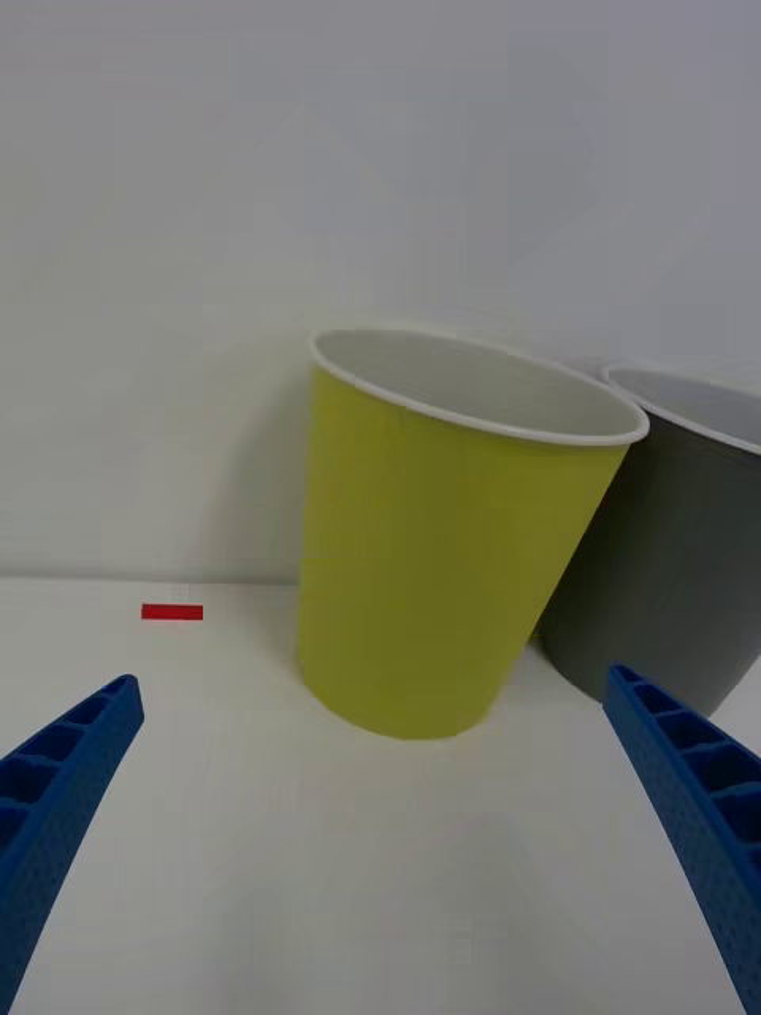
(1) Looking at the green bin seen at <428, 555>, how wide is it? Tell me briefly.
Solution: About 16.9 cm.
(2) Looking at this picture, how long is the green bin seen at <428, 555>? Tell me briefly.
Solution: It's 27.5 cm long.
